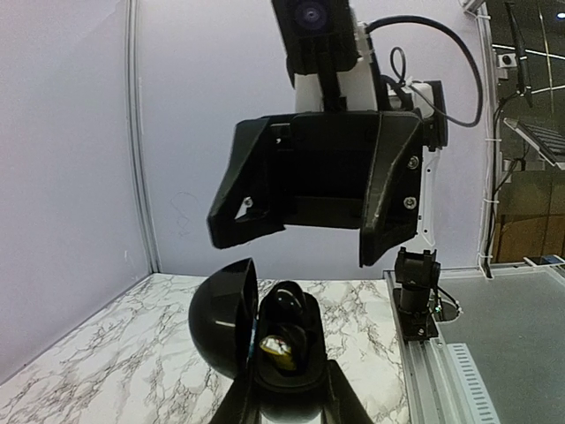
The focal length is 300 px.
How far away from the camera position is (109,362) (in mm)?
453

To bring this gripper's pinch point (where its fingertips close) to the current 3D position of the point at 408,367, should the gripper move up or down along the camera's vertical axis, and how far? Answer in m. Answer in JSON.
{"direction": "down", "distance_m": 0.189}

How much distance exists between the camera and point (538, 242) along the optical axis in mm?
2103

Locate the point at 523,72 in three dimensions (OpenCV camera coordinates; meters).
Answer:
(0.557, -0.343, 0.495)

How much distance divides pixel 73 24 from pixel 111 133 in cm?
34.7

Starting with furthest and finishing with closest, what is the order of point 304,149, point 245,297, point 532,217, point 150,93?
point 532,217 > point 150,93 > point 304,149 > point 245,297

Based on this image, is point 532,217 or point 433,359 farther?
point 532,217

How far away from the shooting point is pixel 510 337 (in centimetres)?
42.4

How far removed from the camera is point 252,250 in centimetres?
84.4

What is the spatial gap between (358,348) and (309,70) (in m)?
0.47

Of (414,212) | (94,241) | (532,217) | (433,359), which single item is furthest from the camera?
(532,217)

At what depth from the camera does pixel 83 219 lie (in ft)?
2.14

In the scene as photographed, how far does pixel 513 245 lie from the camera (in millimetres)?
2166

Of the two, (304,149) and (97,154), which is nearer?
(304,149)

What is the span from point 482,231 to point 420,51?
1.638 feet

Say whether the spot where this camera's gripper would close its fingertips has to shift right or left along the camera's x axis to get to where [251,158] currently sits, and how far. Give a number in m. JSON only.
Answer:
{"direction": "left", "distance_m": 0.018}

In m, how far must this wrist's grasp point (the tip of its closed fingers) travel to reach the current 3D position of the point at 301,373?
0.03

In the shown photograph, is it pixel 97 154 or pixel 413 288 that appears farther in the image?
pixel 97 154

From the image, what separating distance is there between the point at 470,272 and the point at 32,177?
1115 mm

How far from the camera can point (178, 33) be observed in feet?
2.43

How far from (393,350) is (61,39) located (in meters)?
1.02

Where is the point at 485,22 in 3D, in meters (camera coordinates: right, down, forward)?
(0.515, -0.508, 0.540)

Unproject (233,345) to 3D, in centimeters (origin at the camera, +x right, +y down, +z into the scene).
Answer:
(-1.3, 3.1, 6.8)

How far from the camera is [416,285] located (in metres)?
0.52

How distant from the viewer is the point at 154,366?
0.46 m

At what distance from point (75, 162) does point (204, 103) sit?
39.0 centimetres

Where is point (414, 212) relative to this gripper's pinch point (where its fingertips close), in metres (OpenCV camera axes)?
(0.064, -0.056, 0.051)
